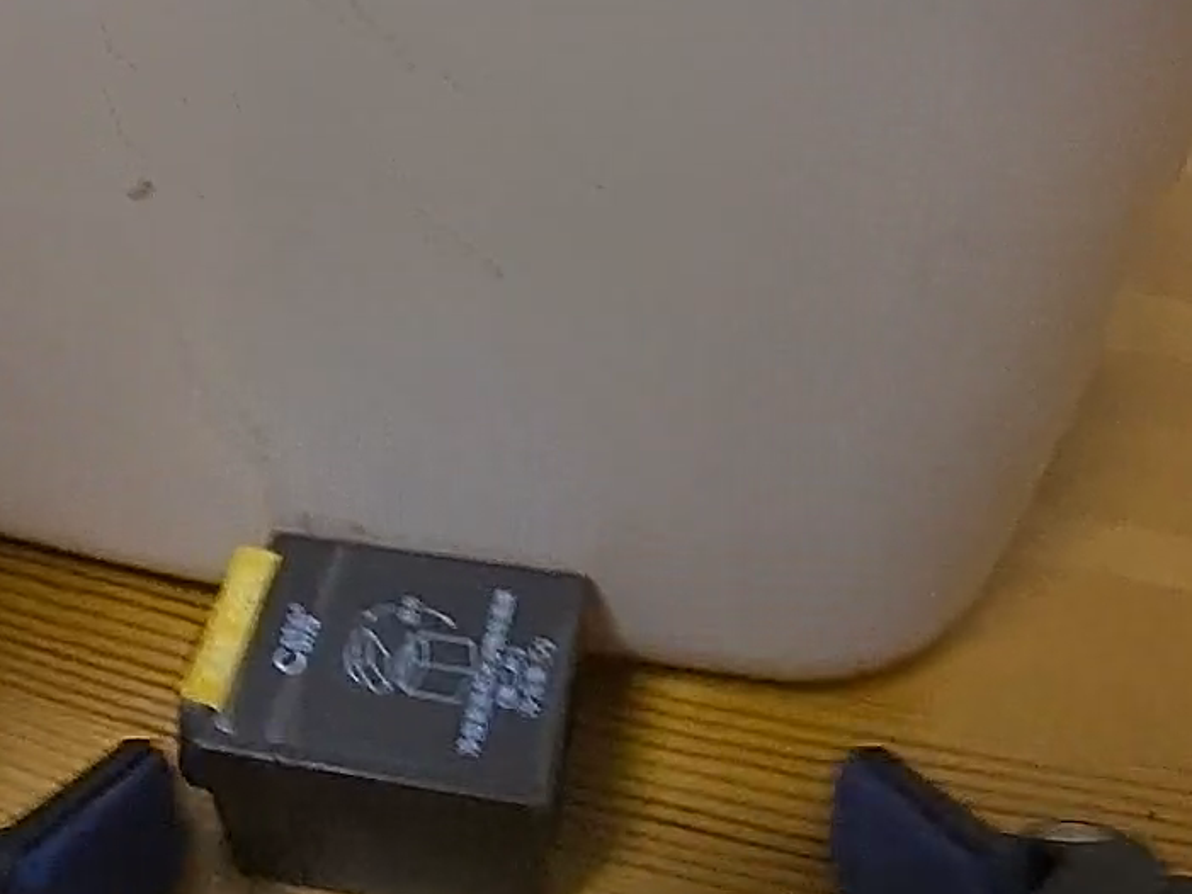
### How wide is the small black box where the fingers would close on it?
42 millimetres.

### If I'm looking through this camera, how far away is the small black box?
135 millimetres.

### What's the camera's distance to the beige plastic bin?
98 millimetres.

